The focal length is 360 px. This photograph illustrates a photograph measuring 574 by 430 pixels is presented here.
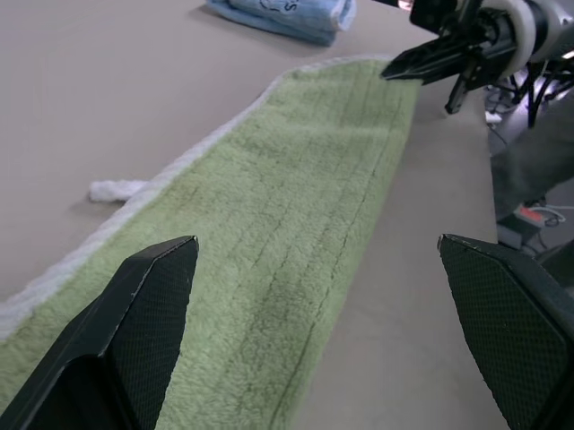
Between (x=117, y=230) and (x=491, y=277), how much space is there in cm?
15.5

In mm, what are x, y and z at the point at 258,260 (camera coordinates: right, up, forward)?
(-13, -20, 166)

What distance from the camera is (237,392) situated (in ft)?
0.403

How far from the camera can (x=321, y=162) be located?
0.231m

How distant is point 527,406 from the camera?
6.4cm

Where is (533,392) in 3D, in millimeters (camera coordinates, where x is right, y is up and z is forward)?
(44, -32, 63)

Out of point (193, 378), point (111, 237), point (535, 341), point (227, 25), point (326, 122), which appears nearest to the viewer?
point (535, 341)

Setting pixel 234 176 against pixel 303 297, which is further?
pixel 234 176

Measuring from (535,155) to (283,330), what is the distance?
3.130 ft

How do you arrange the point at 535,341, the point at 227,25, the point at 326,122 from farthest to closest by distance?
the point at 227,25 > the point at 326,122 > the point at 535,341

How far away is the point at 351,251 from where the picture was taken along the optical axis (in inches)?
7.28

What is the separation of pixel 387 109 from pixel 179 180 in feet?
0.594

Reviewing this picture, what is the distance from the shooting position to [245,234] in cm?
17.7

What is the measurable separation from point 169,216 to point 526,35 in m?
0.285

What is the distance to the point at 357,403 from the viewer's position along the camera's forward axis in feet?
0.454

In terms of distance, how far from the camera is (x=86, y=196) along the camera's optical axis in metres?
0.193

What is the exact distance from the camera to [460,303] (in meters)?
0.091

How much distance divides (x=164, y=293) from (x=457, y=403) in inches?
5.36

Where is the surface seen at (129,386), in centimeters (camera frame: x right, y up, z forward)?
(-2.7, -2.9, 6.0)

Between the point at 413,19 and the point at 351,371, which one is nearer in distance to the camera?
the point at 351,371

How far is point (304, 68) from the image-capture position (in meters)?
0.320

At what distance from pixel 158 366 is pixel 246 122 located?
0.673ft

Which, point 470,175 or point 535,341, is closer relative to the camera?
point 535,341
